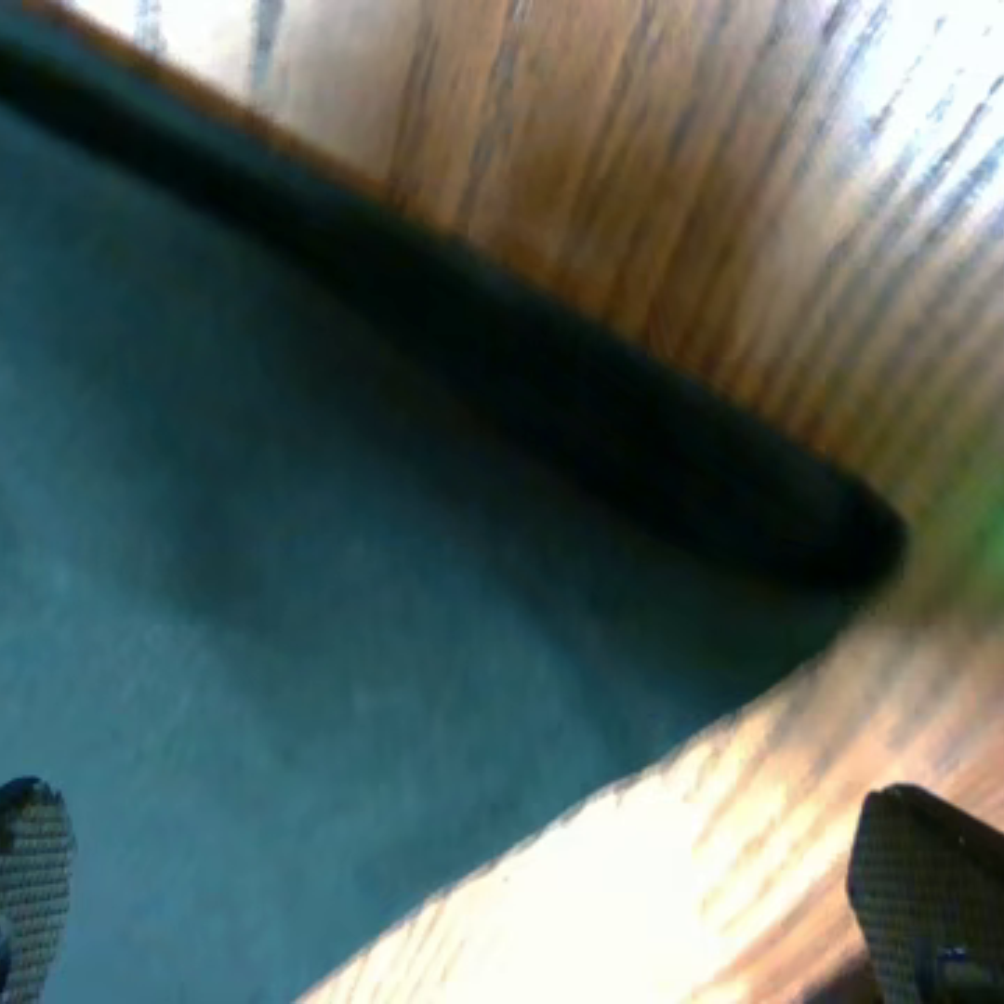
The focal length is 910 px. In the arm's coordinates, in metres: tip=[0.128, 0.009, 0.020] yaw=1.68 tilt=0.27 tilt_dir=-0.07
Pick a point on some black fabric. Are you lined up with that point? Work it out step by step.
Black fabric: at (43, 511)
Going straight down, the gripper lands at: (473, 612)
Gap right in the picture ≈ -0.055 m
Gap up in the picture ≈ 0.013 m
Picture right, in the arm's axes = (cos(yaw), sin(yaw)) = (cos(1.68), sin(1.68)) = (-0.109, 0.994)
Picture up, in the arm's axes = (-sin(yaw), cos(yaw)) = (-0.994, -0.109)
Move = gap right · picture right + gap up · picture up = -0.055 · (-0.109, 0.994) + 0.013 · (-0.994, -0.109) = (-0.007, -0.056) m
Goal = tip + move = (0.128, 0.009) + (-0.007, -0.056) = (0.121, -0.047) m
Length of the move = √((-0.007)² + (-0.056)²) = 0.056 m
Lined up (within 0.02 m)? 0.056 ≥ 0.02, so no
